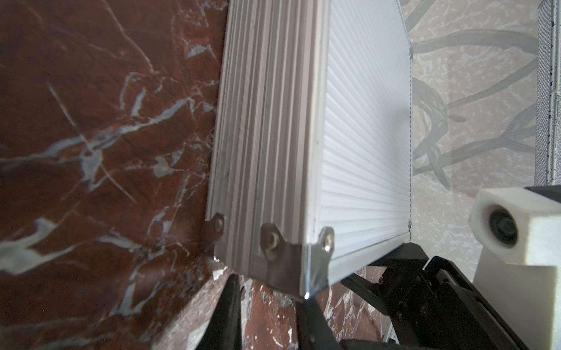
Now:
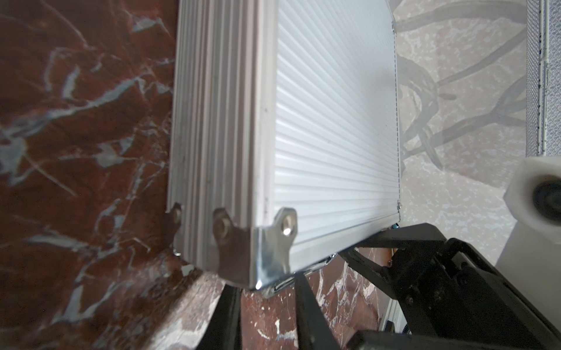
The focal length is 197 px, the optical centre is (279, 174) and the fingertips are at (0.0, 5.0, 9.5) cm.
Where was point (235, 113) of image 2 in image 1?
[287, 141]
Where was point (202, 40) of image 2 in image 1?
[252, 70]
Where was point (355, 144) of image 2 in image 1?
[378, 167]
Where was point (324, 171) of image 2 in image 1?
[354, 193]
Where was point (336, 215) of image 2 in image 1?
[361, 234]
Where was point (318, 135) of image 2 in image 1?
[350, 160]
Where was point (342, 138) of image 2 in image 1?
[367, 161]
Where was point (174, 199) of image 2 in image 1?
[215, 209]
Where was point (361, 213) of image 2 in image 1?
[380, 232]
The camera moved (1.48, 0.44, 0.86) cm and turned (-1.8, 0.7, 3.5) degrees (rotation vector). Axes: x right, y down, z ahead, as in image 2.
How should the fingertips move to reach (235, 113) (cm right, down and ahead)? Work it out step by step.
Match in image 1: (287, 141)
Lens distortion: small
Corrected for the turn = (287, 141) rotated by (1.8, -0.7, -3.5) degrees = (282, 134)
Parallax in x = 282 - 235 = 47 px
Pixels from centre = 282 - 279 = 3 px
Depth = (focal length × move right - pixels from centre × move ahead) / parallax = (197 × 1.48 - 3 × 0.86) / 47 = (291.56 - 2.58) / 47 = 288.98 / 47 = 6.1 cm
Right of the camera = (x - centre x) × depth / focal length = (235 - 279) × 6.1 / 197 = -1.4 cm
Down from the camera = (y - centre y) × depth / focal length = (113 - 174) × 6.1 / 197 = -1.9 cm
From the fingertips = (right, down, depth) - fingertips = (-1.4, -1.9, 6.1) - (0.0, 5.0, 9.5) = (-1.4, -6.9, -3.4) cm
Between the fingers? no
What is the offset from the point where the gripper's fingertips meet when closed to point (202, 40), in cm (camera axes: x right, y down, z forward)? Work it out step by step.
Match in image 1: (252, 70)
Lens distortion: small
Corrected for the turn = (252, 70) rotated by (1.8, -0.7, -3.5) degrees = (242, 64)
Parallax in x = 242 - 202 = 40 px
Pixels from centre = 242 - 279 = -37 px
Depth = (focal length × move right - pixels from centre × move ahead) / parallax = (197 × 1.48 - (-37) × 0.86) / 40 = (291.56 - (-31.82)) / 40 = 323.38 / 40 = 8.1 cm
Right of the camera ≈ -3.2 cm
Down from the camera ≈ -5.2 cm
From the fingertips = (right, down, depth) - fingertips = (-3.2, -5.2, 8.1) - (0.0, 5.0, 9.5) = (-3.2, -10.2, -1.4) cm
Between the fingers? no
